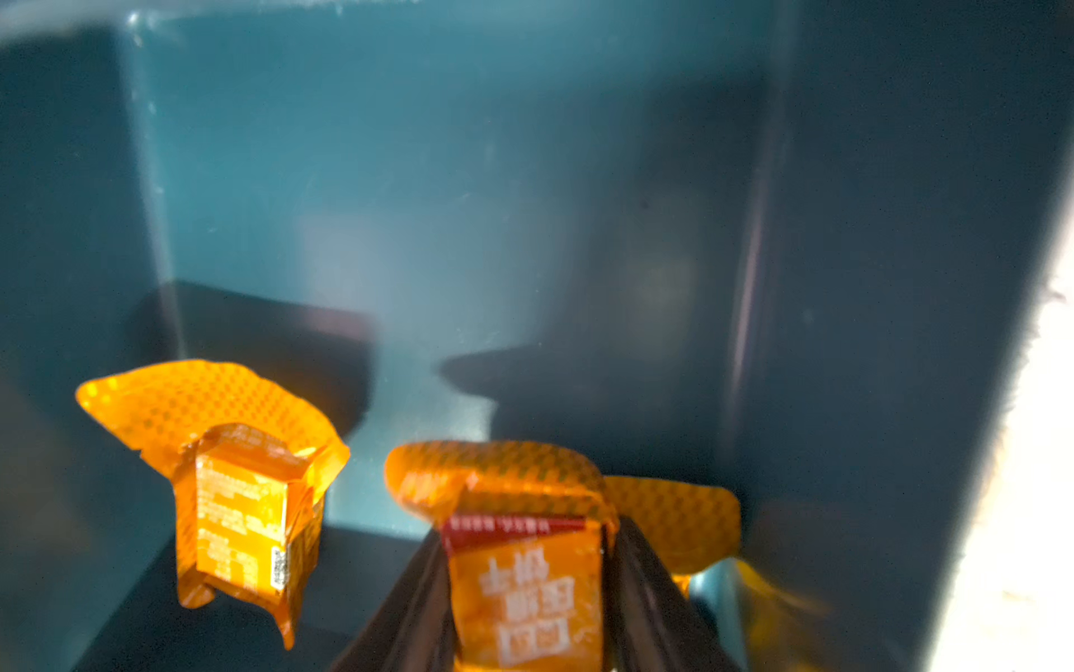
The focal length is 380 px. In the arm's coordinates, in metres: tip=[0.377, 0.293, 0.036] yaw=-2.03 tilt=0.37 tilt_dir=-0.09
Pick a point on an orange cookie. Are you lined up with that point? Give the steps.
Orange cookie: at (522, 595)
Where the gripper would land: (531, 545)
Offset right in the image ~ 0.002 m
Offset up in the image ~ 0.003 m
Image right, in the arm's axes = (cos(yaw), sin(yaw)) = (cos(-2.03), sin(-2.03)) = (-0.443, -0.896)
Image up, in the arm's axes = (-sin(yaw), cos(yaw)) = (0.896, -0.443)
Move = offset right * image right + offset up * image up = 0.002 * (-0.443, -0.896) + 0.003 * (0.896, -0.443) = (0.002, -0.003) m
Target = tip + move = (0.377, 0.293) + (0.002, -0.003) = (0.379, 0.290) m
Length of the move = sqrt(0.002**2 + (-0.003)**2) = 0.004 m
Lined up (within 0.02 m)? 0.004 < 0.02, so yes
